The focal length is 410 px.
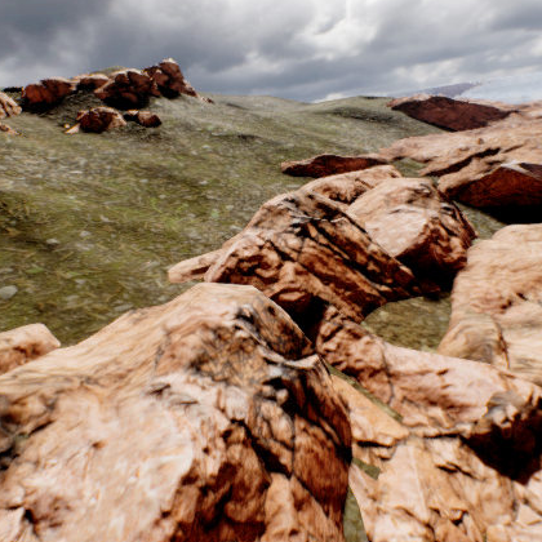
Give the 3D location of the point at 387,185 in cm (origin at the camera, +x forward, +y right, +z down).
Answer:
(4620, 1319, -992)

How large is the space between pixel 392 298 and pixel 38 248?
2865 cm

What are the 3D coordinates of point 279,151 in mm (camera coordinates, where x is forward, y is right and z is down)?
(64966, 1293, -19540)

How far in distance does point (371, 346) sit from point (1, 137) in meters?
51.4

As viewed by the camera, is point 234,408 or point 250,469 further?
point 234,408

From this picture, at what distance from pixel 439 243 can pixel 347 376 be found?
17803mm

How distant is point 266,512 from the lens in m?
15.9

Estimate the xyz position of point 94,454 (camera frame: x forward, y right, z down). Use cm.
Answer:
(1665, -676, 689)

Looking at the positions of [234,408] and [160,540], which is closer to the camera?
[160,540]

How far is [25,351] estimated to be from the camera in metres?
23.0

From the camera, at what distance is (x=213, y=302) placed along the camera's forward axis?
22683 mm

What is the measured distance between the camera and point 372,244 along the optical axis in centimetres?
3487

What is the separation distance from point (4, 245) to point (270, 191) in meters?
29.0

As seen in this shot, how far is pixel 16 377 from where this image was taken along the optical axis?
2085cm

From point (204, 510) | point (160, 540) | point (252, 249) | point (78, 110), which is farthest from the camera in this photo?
point (78, 110)

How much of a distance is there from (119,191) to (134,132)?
21.1 meters

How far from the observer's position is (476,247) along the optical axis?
3930cm

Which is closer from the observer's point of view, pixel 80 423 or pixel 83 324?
pixel 80 423

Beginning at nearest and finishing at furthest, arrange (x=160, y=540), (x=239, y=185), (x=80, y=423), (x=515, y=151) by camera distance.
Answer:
(x=160, y=540), (x=80, y=423), (x=239, y=185), (x=515, y=151)

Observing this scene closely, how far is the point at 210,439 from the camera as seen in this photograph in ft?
51.1

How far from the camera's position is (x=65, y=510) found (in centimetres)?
1552

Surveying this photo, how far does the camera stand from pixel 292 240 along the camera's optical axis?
103ft

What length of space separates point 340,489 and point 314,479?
2733 millimetres
